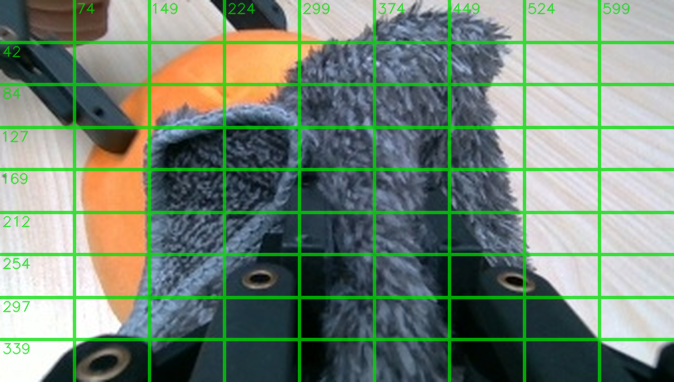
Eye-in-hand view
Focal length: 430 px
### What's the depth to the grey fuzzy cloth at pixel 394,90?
From the lens, the grey fuzzy cloth at pixel 394,90 is about 8.8 centimeters away.

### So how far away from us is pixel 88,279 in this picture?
In this image, the depth of pixel 88,279 is roughly 18.4 centimeters.

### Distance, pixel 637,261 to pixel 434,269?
The direct distance between pixel 637,261 and pixel 434,269 works out to 18.6 centimeters.

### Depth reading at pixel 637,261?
Measured from the camera, pixel 637,261 is 21.0 centimeters away.

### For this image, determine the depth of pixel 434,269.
From the lens, pixel 434,269 is about 7.5 centimeters away.

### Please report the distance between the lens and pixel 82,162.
The camera's distance to pixel 82,162 comes out to 23.0 centimeters.

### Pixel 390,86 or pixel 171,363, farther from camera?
Measured from the camera, the farther of pixel 390,86 and pixel 171,363 is pixel 390,86.

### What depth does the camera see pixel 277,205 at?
The camera is separated from pixel 277,205 by 9.2 centimeters.

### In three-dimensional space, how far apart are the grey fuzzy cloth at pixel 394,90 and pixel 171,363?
Measured in 3D, the distance from the grey fuzzy cloth at pixel 394,90 to pixel 171,363 is 6.3 centimeters.

